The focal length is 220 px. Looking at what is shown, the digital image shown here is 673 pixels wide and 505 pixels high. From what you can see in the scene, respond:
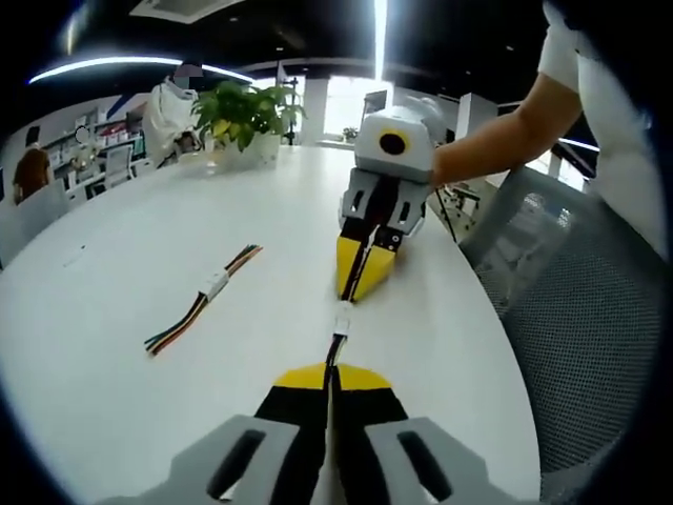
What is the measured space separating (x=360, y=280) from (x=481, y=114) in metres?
5.35

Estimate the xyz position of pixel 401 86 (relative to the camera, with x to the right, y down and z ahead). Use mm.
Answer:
(1511, -3970, 3730)

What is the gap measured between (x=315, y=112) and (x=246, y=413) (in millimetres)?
5494

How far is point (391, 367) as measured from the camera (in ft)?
0.43

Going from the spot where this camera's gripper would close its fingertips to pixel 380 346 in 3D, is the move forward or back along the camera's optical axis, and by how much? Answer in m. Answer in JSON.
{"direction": "forward", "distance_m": 0.021}

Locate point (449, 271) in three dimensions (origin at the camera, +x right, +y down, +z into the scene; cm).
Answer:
(13.5, 1.3, 23.8)

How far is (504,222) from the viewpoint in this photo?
0.23 metres

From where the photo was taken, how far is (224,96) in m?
0.47

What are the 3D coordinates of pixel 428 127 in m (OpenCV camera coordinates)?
(0.089, -0.127, 0.170)

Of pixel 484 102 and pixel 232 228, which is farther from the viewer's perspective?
pixel 484 102

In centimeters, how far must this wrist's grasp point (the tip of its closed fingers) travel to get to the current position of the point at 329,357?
1.3

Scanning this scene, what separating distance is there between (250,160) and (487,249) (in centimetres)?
66.8

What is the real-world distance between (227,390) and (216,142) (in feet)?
2.53

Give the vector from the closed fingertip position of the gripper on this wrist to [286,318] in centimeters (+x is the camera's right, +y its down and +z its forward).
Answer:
(-3.3, -0.8, 3.5)

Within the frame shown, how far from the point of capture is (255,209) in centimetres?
33.6

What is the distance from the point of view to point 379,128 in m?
0.16

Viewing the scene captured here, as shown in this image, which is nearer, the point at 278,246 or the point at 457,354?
the point at 457,354

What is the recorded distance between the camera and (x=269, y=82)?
4.08 m

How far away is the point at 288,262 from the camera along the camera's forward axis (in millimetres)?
221

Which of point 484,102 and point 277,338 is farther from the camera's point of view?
point 484,102

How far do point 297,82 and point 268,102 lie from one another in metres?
1.69

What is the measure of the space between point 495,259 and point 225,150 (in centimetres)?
72.5

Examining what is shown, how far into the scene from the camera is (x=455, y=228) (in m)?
2.45

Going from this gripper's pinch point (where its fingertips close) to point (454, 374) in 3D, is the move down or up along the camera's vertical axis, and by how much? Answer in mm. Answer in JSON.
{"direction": "down", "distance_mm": 28}

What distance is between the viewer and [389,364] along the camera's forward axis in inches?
5.22

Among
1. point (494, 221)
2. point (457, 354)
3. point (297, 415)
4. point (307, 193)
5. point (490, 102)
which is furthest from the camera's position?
point (490, 102)

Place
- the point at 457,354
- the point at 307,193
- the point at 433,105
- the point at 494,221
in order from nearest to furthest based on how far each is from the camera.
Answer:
the point at 457,354, the point at 433,105, the point at 494,221, the point at 307,193
